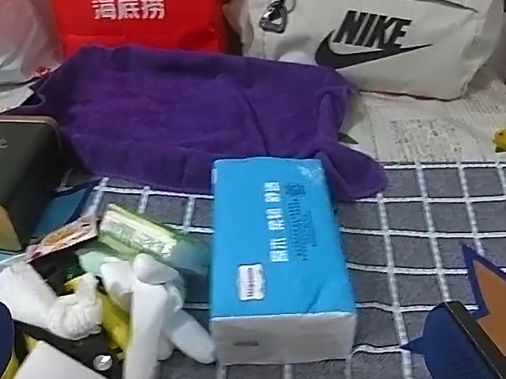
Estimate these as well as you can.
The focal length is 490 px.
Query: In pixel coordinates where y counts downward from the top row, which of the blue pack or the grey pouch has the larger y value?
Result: the blue pack
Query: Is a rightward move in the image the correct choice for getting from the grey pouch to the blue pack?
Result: no
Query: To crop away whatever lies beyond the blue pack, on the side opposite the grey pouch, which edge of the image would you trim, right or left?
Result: left
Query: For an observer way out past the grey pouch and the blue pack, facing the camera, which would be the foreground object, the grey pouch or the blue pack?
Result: the grey pouch
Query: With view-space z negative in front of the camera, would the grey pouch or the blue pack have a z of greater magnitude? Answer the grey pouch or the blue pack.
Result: the grey pouch
